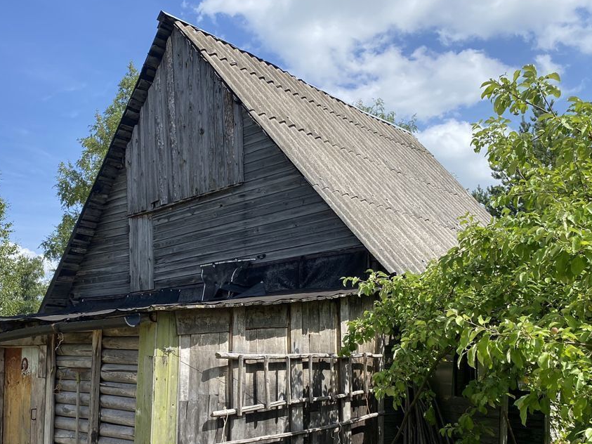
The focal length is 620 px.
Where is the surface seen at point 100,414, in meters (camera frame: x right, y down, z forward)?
(-2.21, 2.17, 6.82)

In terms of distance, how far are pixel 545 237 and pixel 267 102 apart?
8.36 metres

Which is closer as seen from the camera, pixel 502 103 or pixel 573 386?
pixel 573 386

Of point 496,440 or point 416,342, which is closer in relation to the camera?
point 416,342

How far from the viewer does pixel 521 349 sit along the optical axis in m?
3.87

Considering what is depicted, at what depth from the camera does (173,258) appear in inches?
476

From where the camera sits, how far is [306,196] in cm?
999

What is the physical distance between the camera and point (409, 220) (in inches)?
457

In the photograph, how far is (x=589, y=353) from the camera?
13.8 ft

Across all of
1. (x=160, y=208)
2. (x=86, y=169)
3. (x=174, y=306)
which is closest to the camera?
(x=174, y=306)

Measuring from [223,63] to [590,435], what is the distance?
991cm

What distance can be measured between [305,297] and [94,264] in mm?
8205

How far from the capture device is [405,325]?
7.05 metres

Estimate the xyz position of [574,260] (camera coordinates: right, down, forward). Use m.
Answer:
(1.60, 0.23, 3.70)

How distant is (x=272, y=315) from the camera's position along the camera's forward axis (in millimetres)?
7254

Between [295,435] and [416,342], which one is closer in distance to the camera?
[416,342]

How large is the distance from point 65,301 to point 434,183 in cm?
951

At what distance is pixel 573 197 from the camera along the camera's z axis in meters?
5.06

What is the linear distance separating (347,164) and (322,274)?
3.07 meters

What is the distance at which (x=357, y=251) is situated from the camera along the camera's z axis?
9.29m

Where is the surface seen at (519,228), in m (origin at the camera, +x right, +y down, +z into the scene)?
(1.66, 0.05, 4.74)

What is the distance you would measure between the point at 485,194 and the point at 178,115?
1967 centimetres

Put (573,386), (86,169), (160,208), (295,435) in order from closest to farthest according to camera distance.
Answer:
(573,386) → (295,435) → (160,208) → (86,169)
